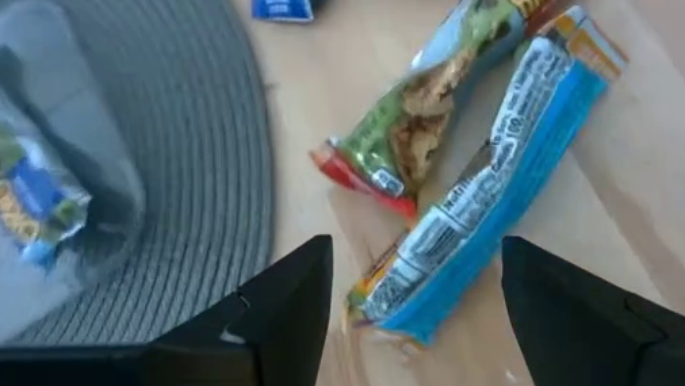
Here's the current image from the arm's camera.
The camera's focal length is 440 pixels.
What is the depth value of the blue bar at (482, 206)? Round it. 13 centimeters
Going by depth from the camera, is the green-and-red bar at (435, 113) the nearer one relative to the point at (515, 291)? no
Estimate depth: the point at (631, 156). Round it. 14 centimeters
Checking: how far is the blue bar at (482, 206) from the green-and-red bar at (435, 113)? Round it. 3 centimeters
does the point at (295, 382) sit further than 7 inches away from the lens no
